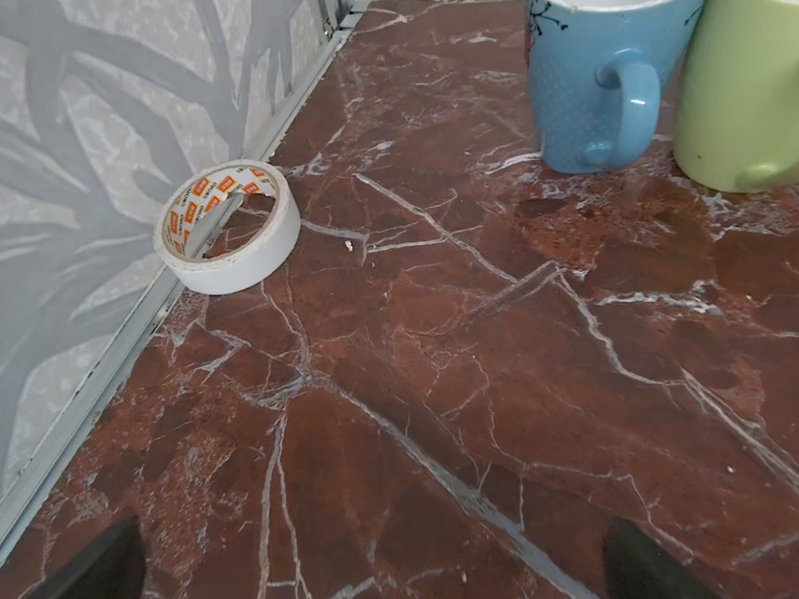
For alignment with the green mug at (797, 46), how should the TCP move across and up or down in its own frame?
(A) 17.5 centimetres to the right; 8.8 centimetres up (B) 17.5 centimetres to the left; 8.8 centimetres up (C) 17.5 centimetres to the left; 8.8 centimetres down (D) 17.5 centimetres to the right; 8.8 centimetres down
(A)
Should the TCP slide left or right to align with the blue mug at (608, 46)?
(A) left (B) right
(B)
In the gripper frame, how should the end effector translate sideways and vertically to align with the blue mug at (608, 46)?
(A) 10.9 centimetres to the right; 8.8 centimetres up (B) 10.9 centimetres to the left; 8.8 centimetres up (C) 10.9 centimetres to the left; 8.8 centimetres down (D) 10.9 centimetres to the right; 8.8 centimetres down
(A)
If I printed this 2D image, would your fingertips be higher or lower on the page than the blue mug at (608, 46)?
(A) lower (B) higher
(A)
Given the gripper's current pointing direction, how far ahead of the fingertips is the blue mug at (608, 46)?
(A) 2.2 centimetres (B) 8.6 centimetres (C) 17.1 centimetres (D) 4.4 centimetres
(C)
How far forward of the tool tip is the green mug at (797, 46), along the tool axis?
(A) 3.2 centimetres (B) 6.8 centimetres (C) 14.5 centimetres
(C)
